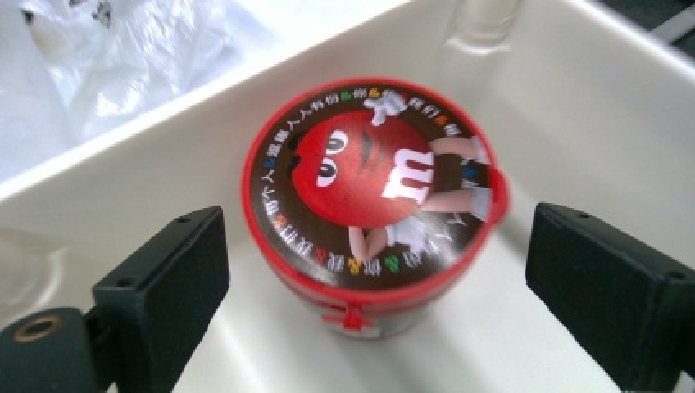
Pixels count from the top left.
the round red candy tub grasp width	6.4 cm
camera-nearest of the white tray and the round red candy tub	the round red candy tub
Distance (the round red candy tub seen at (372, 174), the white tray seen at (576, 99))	8.6 cm
